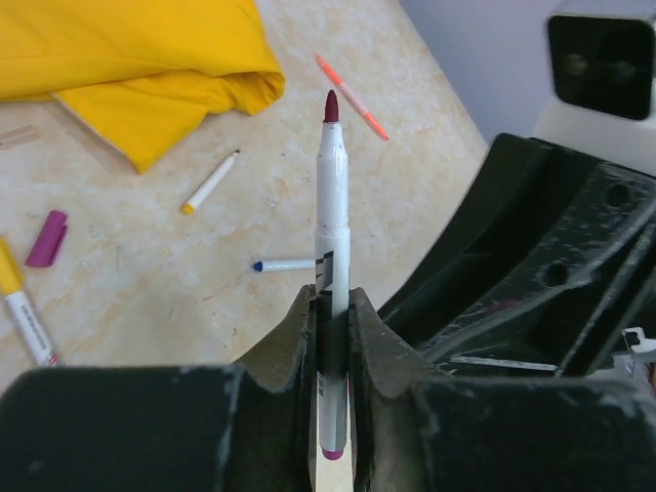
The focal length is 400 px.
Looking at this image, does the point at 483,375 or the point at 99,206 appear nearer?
the point at 483,375

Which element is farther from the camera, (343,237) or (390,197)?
(390,197)

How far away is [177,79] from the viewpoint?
33.6cm

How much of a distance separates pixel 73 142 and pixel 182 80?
0.330ft

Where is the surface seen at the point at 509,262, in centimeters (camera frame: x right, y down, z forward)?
(7.6, 0.7, 17.1)

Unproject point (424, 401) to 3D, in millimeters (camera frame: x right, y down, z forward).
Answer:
(8, 14, 35)

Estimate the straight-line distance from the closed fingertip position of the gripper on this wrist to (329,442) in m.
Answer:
0.053

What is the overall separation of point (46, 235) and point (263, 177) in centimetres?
18.9

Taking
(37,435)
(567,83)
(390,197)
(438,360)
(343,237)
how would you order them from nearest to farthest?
(37,435) → (343,237) → (438,360) → (567,83) → (390,197)

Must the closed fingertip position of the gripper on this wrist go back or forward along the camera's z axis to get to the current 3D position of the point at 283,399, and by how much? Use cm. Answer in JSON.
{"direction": "back", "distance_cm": 9.4}

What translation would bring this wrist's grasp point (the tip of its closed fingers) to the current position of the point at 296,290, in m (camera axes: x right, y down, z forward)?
(-0.035, 0.022, 0.228)

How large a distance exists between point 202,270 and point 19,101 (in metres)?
0.179

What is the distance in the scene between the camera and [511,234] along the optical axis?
6.58 inches

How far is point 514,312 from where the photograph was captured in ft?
0.447

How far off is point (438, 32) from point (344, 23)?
0.223 meters

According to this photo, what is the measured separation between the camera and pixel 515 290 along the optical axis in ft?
0.453

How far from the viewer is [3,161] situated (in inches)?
10.78

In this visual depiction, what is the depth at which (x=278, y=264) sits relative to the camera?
368 mm

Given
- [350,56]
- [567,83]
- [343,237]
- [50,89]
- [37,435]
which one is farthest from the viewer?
[350,56]

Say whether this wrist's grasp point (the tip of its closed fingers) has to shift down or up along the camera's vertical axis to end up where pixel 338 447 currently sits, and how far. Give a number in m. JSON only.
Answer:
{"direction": "down", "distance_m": 0.056}

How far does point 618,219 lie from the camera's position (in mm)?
131

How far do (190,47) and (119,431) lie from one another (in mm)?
356

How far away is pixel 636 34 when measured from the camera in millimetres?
129

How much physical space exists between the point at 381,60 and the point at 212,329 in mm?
456

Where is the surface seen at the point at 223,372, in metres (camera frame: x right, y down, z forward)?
(-0.010, 0.012, 0.038)

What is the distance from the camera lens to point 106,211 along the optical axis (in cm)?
30.2

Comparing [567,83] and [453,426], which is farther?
[567,83]
